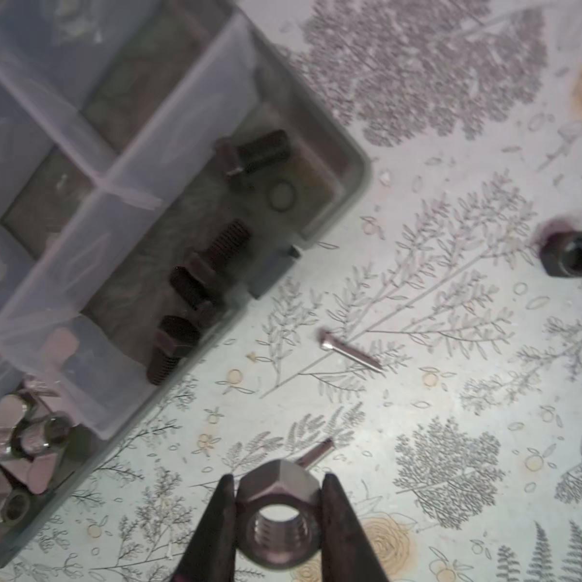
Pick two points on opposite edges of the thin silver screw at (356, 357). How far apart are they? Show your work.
Real size ≈ 3.9 cm
Opposite edges: (316, 333), (381, 372)
Size in pixels = √((381 - 316)² + (372 - 333)²) = 76 px
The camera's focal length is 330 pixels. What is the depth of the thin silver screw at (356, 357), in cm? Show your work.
Depth = focal length · real size / size in pixels = 330 · 3.9 / 76 = 16.9 cm
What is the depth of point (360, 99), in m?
0.16
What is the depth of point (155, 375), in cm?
16.7
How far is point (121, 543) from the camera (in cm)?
20.3
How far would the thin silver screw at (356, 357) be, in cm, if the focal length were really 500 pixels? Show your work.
Depth = focal length · real size / size in pixels = 500 · 3.9 / 76 = 25.7 cm
